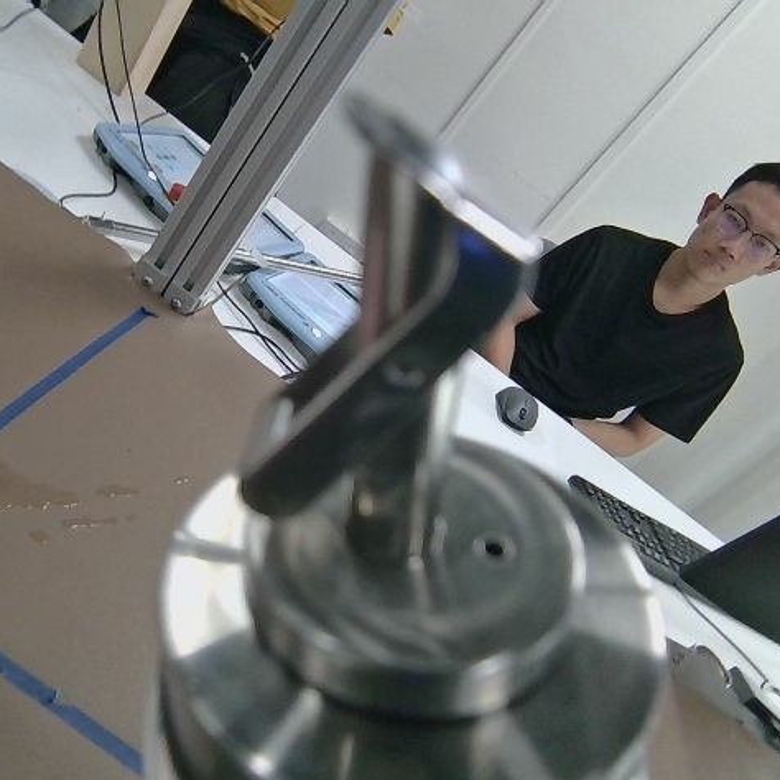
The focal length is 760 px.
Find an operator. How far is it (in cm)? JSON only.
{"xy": [659, 331], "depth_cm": 163.2}
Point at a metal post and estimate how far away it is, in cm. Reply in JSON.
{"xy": [255, 167], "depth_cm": 61.5}
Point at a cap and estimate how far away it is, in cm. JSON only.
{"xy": [420, 576], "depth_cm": 12.5}
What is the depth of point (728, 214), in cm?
148.6
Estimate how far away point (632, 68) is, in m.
2.178
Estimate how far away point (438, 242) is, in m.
0.102
